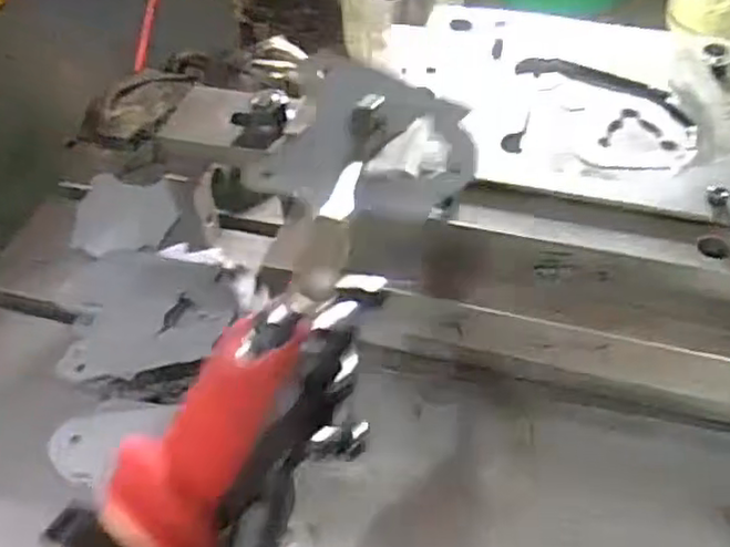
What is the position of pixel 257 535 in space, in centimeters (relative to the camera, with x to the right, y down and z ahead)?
(-4.9, 11.9, 32.9)

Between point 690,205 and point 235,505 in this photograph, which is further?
point 690,205

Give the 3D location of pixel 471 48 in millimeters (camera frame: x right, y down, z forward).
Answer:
(93, -197, 641)

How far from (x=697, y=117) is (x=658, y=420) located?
0.246 metres

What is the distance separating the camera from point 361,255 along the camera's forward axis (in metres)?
0.529

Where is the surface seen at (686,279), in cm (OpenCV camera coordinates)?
(21.2, 0.4, 48.0)

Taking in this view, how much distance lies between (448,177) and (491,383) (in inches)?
9.22

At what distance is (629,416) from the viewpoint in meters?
0.605

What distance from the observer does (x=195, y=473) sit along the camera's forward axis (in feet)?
1.035

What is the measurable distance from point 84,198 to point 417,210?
0.511 m

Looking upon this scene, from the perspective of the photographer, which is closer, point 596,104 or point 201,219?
point 596,104

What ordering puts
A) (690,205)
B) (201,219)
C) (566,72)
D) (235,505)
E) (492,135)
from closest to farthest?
(235,505), (690,205), (492,135), (566,72), (201,219)

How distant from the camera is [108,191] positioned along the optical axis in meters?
0.836

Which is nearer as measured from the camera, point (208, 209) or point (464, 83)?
point (464, 83)

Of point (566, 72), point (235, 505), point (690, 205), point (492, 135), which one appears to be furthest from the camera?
point (566, 72)

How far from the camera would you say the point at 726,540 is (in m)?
0.554

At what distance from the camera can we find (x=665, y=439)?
0.595 meters

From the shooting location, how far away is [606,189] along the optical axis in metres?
0.519

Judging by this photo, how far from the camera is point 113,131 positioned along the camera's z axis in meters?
0.880

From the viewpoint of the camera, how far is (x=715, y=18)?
1.497 meters

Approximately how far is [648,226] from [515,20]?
0.284m

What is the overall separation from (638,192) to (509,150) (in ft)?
0.324

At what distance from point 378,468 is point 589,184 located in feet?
0.924
